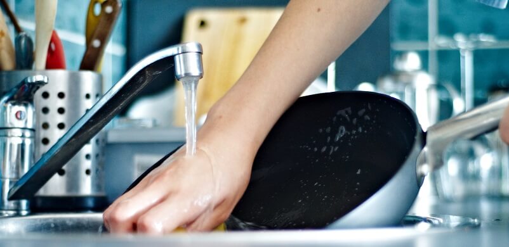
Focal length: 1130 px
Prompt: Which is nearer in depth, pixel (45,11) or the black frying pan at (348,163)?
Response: The black frying pan at (348,163) is closest.

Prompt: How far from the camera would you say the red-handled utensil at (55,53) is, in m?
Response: Roughly 1.3 m from the viewpoint.

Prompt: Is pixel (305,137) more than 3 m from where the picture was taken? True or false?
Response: False

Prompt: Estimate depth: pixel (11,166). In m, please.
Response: That's 1.2 m.

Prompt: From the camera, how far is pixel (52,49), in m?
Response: About 1.3 m from the camera.

